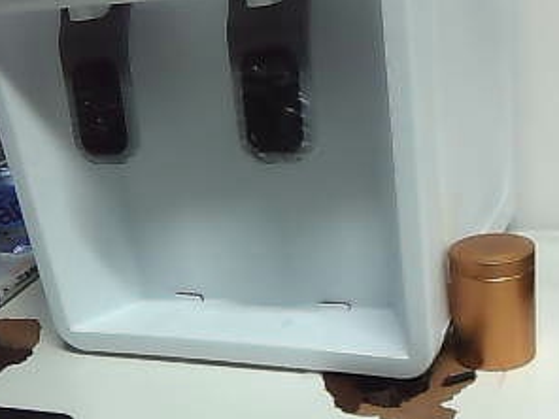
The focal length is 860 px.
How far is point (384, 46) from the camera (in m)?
0.391
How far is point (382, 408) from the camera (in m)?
0.452
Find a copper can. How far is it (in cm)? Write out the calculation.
Location: (490, 263)
Endpoints: (490, 234), (493, 368)
Span in pixels = √((493 − 490)² + (368 − 234)²) = 134 px
Physical span ≈ 7.4 cm
Depth = focal length × physical span / span in pixels = 860 × 7.4 / 134 = 47.5 cm
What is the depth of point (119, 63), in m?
0.453
